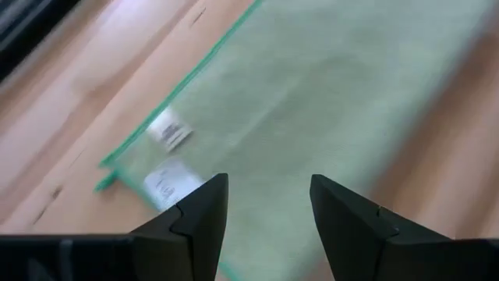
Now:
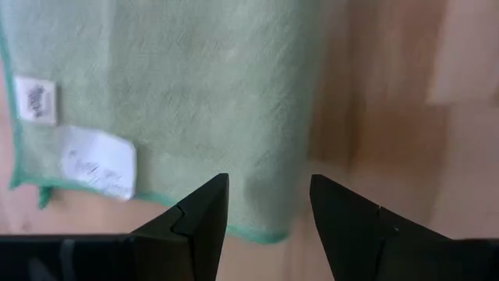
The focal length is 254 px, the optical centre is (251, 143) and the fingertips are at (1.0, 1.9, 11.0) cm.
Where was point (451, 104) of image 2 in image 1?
out of view
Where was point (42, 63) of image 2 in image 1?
[195, 114]
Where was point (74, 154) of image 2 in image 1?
[163, 174]
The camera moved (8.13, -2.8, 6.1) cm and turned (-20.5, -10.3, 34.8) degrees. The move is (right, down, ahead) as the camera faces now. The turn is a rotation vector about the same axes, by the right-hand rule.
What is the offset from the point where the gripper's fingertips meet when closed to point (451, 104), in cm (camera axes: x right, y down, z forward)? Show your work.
In image 1: out of view, so can't triangulate
Depth by eye ≈ 10.8 cm
Right of the camera ≈ 8.7 cm
Down from the camera ≈ -1.6 cm
From the fingertips = (right, down, depth) − fingertips = (8.7, -1.6, 10.8) − (1.0, 1.9, 11.0) = (7.7, -3.5, -0.2) cm
Between the fingers? no
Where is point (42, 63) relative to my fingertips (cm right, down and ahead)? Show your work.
In image 1: (195, 114)
Lens distortion: small
Corrected for the turn = (195, 114) rotated by (20.5, 10.3, -34.8) degrees = (202, 49)
Parallax in x = 202 − 42 = 160 px
Pixels from centre = 202 − 251 = -49 px
Depth = (focal length × move right − pixels from centre × move ahead) / parallax = (254 × 8.13 − (-49) × 6.1) / 160 = (2065.02 − (-298.9)) / 160 = 2363.92 / 160 = 14.8 cm
Right of the camera ≈ -12.4 cm
Down from the camera ≈ -4.7 cm
From the fingertips = (right, down, depth) − fingertips = (-12.4, -4.7, 14.8) − (1.0, 1.9, 11.0) = (-13.4, -6.6, 3.8) cm
Between the fingers? no
